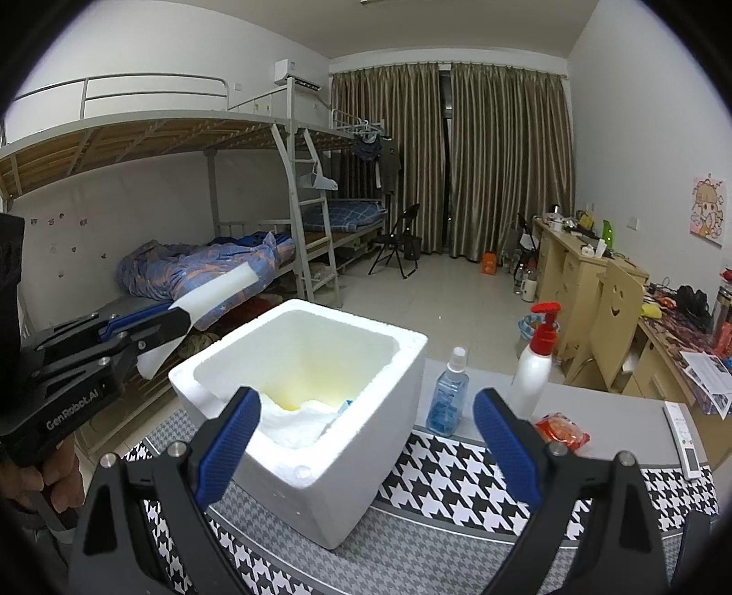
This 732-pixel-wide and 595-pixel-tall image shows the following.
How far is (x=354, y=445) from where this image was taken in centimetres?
16.0

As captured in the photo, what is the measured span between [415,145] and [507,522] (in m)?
3.828

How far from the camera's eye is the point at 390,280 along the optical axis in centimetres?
284.6

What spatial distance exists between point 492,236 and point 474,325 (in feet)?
6.108

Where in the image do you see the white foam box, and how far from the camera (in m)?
[320, 458], 0.142 m

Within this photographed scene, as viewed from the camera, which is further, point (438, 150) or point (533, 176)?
point (438, 150)

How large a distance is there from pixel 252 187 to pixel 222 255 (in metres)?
1.525

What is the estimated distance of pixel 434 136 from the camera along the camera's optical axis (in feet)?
9.876

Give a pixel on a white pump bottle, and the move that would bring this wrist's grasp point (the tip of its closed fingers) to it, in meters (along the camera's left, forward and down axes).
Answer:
(533, 371), offset (-0.166, 0.112, 0.023)

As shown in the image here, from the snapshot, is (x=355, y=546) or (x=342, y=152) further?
(x=342, y=152)

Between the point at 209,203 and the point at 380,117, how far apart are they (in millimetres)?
2513

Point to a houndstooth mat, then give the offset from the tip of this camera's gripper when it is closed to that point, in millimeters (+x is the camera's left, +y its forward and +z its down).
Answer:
(449,476), offset (-95, 147, 156)

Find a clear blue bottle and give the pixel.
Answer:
(446, 398)

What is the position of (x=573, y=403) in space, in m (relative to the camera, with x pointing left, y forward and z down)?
(-0.337, 0.349, 0.150)

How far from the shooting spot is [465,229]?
3397 mm

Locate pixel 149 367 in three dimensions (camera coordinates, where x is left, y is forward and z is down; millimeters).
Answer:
(132, 130, 34)

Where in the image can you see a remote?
(684,433)

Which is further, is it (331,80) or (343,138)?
(331,80)

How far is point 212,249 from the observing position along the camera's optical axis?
1.533 m

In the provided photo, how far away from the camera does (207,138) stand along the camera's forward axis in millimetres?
1543

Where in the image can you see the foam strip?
[215,293]

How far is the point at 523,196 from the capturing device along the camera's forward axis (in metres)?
2.912

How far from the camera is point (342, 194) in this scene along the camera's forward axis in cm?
383.7
